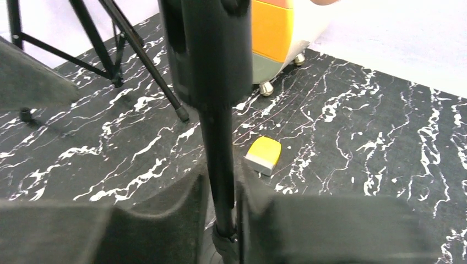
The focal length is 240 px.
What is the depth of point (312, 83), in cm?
48.1
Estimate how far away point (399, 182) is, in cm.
33.8
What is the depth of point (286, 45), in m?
0.34
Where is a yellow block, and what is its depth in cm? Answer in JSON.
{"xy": [264, 155], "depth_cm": 34.7}
